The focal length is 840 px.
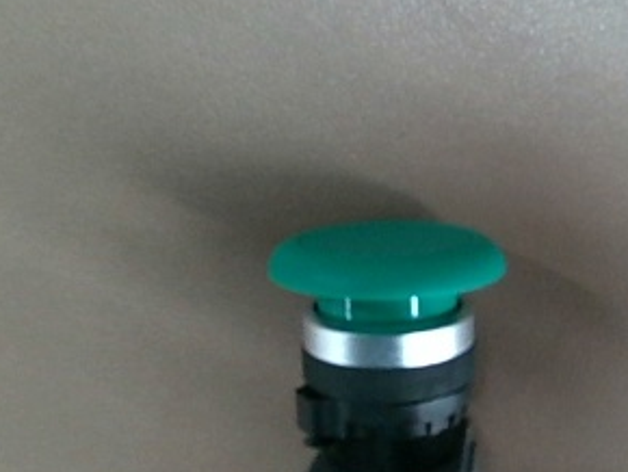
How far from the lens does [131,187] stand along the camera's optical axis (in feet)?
0.550

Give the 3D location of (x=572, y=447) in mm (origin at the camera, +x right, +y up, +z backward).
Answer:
(51, -42, -158)

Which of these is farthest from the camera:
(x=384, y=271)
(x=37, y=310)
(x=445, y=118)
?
(x=37, y=310)

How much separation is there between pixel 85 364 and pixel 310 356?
0.209 ft

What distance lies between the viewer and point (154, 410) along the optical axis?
17.6 cm

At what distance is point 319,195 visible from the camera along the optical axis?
0.160m

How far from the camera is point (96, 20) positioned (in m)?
0.163

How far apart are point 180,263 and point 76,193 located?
2.4cm

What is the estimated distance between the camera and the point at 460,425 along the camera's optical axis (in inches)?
5.50

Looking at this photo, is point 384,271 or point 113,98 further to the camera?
point 113,98

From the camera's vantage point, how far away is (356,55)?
0.503 feet

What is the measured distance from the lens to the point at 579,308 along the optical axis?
0.153 meters

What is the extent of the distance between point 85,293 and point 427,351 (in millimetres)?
78

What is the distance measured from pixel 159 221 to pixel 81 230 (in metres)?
0.016

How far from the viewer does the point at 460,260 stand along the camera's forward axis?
130 mm

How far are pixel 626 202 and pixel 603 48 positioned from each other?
0.028m

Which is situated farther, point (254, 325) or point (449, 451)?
point (254, 325)

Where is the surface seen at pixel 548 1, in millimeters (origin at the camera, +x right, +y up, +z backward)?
(41, 41, -144)

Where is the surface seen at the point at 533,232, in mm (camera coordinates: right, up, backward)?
(41, 1, -152)

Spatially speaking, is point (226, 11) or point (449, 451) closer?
point (449, 451)

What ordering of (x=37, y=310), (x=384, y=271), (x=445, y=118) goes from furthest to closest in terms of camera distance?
(x=37, y=310) → (x=445, y=118) → (x=384, y=271)

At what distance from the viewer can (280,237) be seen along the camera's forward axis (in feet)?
0.534

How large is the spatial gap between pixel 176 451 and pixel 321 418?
2.20 inches
